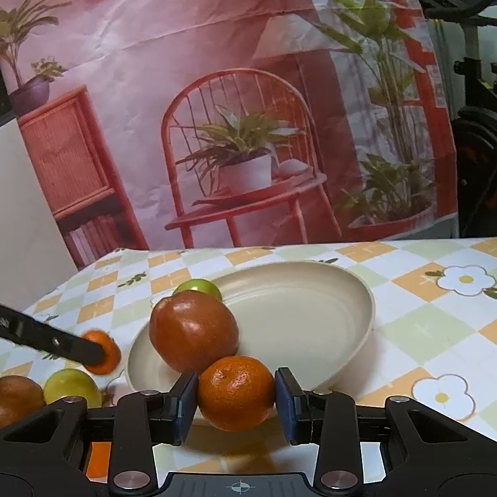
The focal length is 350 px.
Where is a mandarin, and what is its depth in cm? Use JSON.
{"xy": [235, 389], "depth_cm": 13.1}
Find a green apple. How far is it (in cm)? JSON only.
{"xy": [67, 382], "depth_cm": 22.6}
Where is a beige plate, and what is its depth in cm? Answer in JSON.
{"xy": [303, 316], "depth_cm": 28.4}
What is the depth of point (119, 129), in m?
0.776
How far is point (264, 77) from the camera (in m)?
0.786
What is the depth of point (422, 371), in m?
0.198
